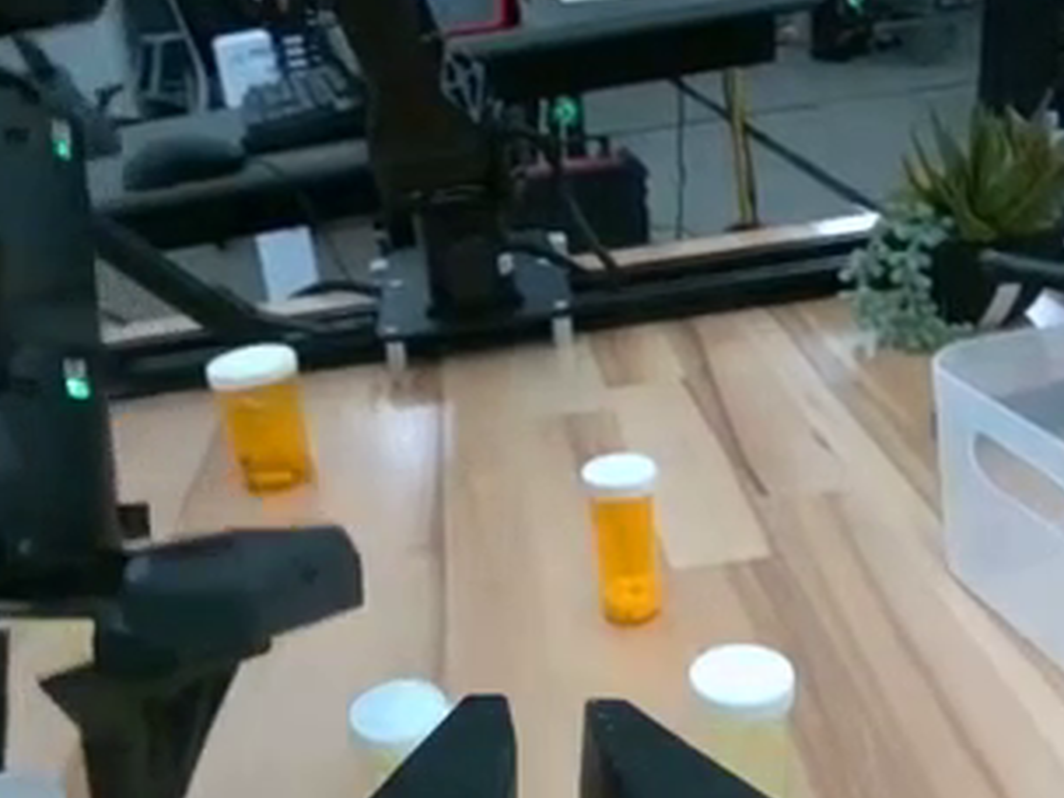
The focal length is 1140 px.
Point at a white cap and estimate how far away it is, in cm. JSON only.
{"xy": [743, 673], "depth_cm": 29.3}
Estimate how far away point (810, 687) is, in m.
0.382
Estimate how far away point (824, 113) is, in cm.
371.7
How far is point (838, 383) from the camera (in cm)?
59.8
